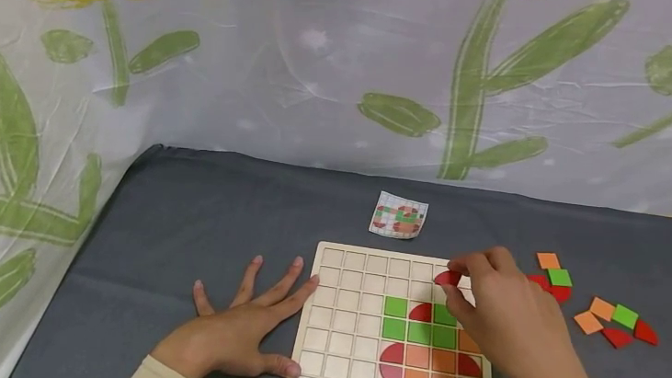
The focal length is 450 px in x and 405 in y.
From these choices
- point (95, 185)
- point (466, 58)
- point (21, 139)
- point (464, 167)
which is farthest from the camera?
point (464, 167)

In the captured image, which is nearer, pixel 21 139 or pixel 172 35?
pixel 21 139

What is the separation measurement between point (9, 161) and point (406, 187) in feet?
1.630

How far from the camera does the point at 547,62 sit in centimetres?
45.8

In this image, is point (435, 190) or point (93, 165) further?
point (435, 190)

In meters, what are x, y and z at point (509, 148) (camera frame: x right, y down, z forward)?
(0.224, -0.059, 0.582)

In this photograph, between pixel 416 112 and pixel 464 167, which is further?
pixel 464 167

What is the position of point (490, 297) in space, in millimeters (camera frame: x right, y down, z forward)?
(138, 108, 405)

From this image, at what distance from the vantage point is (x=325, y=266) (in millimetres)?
591

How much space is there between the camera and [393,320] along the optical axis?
54.8 centimetres

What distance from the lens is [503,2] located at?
1.234ft

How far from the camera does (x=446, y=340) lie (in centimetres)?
53.0

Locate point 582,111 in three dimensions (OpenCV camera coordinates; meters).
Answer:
(0.278, -0.097, 0.510)

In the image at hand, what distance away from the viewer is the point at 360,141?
2.005 ft

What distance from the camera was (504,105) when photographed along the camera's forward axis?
52.1 cm

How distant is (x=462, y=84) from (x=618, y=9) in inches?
5.96

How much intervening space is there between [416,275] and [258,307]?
0.685 feet

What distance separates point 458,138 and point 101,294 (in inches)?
19.80

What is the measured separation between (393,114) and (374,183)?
0.177 metres

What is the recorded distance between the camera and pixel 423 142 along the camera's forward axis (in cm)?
60.1

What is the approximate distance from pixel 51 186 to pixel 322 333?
344 millimetres

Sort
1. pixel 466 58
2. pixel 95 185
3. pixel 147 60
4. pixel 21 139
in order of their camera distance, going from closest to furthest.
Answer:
pixel 21 139 → pixel 466 58 → pixel 147 60 → pixel 95 185

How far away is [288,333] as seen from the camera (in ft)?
1.713
